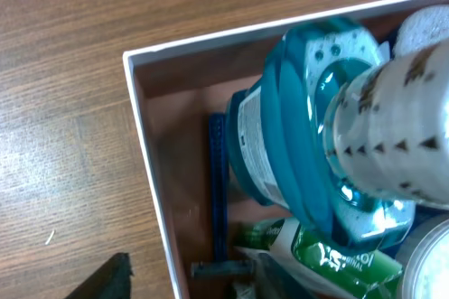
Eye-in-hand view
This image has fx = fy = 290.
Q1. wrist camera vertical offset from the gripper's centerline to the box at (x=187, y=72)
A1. 4.5 centimetres up

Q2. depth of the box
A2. 16.7 centimetres

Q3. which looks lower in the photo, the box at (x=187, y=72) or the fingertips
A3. the fingertips

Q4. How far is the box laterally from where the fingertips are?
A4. 0.3 centimetres to the left

